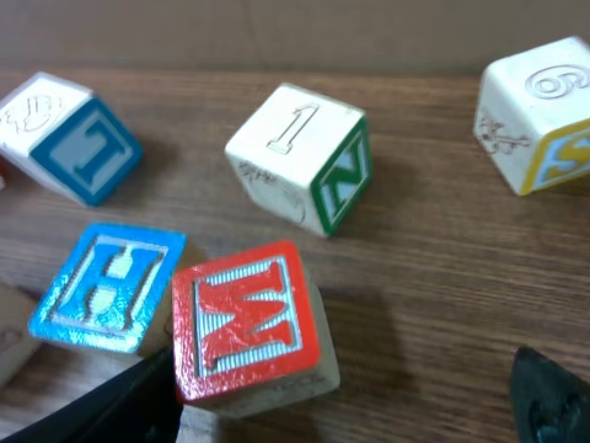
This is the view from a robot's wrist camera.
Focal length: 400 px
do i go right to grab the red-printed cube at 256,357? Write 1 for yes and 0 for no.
0
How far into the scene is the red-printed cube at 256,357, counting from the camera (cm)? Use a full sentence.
By my estimate, the red-printed cube at 256,357 is 8.3 cm from the camera.
